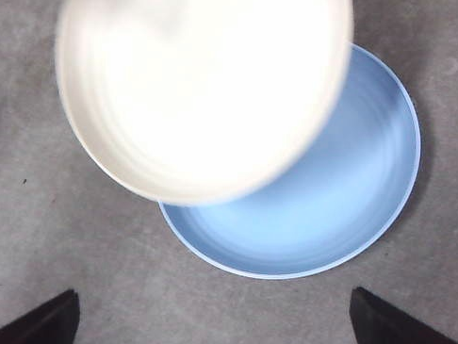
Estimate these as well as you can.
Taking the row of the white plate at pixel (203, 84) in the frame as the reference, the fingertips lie below it.
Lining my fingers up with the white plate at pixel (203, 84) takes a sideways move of 0.3 inches left.
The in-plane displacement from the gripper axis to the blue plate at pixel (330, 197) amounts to 3.4 inches right and 1.6 inches down.
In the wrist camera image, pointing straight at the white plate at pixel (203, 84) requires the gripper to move up.
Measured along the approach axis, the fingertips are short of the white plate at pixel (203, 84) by 7.1 inches.
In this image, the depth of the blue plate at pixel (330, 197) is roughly 12.5 inches.
